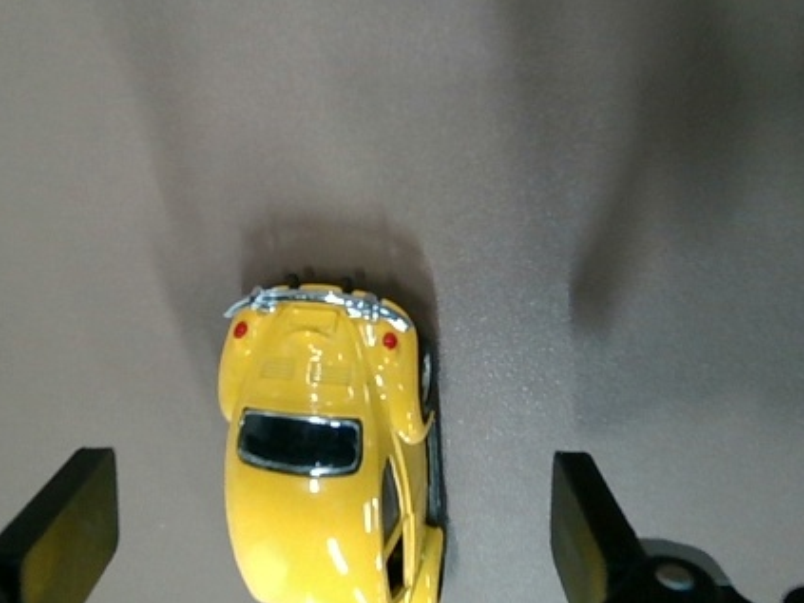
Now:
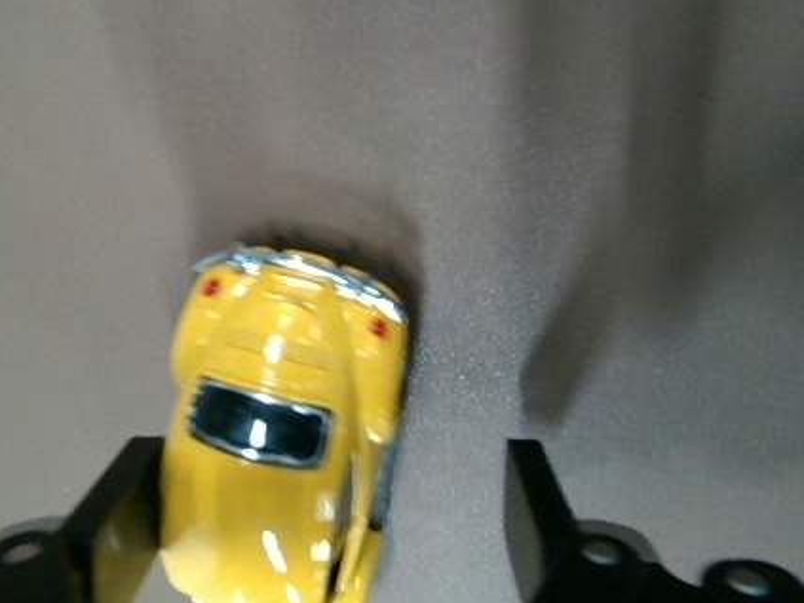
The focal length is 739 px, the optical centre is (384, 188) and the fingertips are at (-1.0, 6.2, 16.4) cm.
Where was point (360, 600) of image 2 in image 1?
[431, 594]
